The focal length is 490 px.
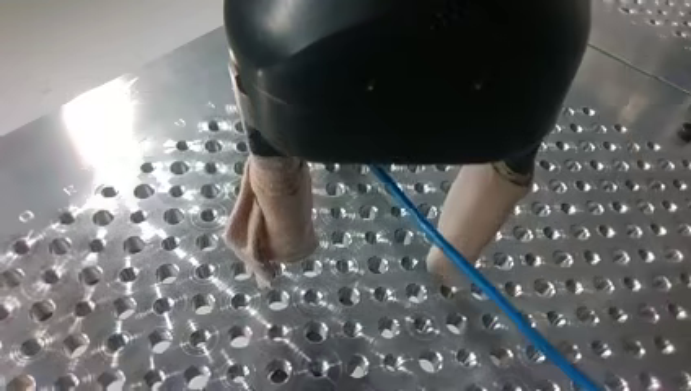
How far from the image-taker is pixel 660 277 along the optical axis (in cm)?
22.4

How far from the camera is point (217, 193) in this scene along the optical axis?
8.90 inches

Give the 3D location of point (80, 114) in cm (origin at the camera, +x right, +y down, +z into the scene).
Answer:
(-13.3, -4.7, 24.5)

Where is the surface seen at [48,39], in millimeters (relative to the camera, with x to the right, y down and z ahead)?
(-170, -96, 278)

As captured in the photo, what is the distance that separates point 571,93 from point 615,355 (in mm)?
168

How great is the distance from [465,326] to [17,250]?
0.181 m

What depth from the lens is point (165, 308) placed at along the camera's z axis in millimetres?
189

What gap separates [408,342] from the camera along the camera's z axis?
19.1cm

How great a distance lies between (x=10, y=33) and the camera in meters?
0.278

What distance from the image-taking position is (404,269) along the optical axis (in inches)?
8.33

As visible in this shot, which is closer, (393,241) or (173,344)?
(173,344)

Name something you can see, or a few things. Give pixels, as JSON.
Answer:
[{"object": "blue cable", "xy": [457, 256]}]

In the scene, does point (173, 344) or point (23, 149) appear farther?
point (23, 149)

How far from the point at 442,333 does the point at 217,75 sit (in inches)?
7.20

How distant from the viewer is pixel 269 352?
0.183 m

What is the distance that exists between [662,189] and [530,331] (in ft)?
0.414

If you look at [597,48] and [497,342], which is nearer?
[497,342]

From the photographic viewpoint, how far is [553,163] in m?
0.262
